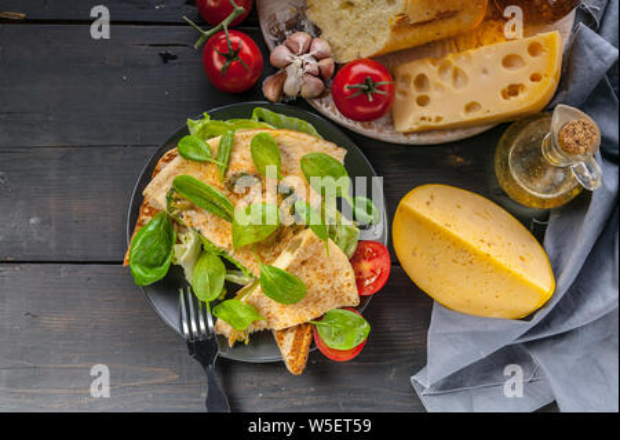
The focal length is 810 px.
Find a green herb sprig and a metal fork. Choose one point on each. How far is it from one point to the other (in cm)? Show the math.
Green herb sprig: at (342, 185), depth ~ 68.7 cm
Metal fork: at (203, 346), depth ~ 72.6 cm
Offset in the image plane ~ 18.8 cm
Depth offset = 72.6 - 68.7 = 3.9 cm
Straight-line distance = sqrt(offset in the image plane**2 + depth offset**2) = sqrt(18.8**2 + 3.9**2) = 19.2 cm
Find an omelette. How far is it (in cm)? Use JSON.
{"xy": [269, 251], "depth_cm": 70.5}
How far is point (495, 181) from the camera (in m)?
0.757
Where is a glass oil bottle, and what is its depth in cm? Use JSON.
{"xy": [549, 157], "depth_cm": 70.4}
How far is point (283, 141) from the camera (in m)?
0.691
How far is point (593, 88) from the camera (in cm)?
70.9
